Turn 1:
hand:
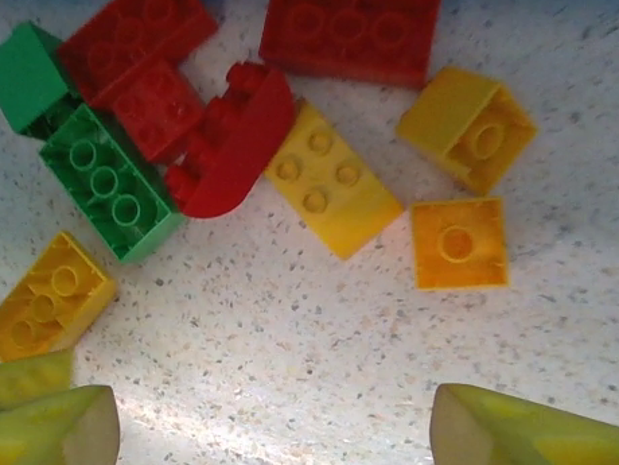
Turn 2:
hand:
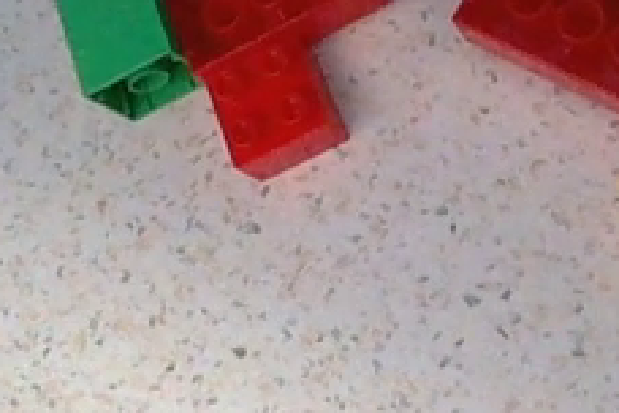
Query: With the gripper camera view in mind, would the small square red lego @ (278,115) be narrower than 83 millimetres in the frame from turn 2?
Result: Yes
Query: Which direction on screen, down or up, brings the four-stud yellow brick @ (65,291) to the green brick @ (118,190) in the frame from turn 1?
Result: up
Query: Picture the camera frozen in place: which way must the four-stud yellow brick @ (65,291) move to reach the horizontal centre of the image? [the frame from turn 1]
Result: right
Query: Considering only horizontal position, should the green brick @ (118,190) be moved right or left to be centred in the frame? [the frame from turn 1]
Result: right
